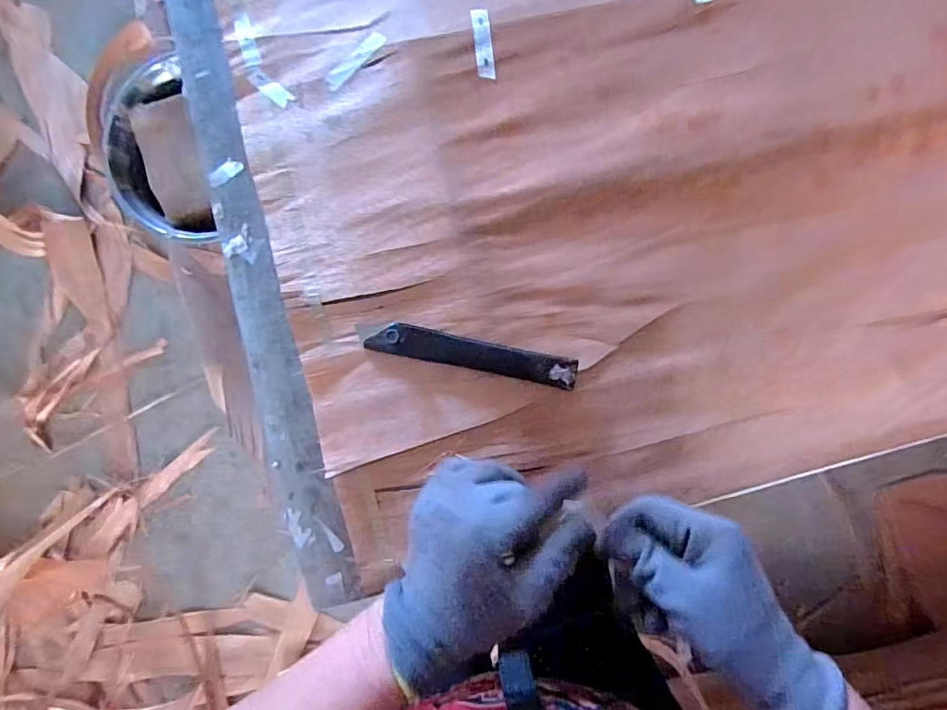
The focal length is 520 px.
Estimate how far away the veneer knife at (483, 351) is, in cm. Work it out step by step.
Edge pixels: (371, 335), (576, 376)
Real size parallel to the image plane: about 15.7 cm
Apparent size = sqrt((576 - 371)^2 + (376 - 335)^2) = 209 px
Distance = focal length * real size / apparent size = 520 * 15.7 / 209 = 39.1 cm
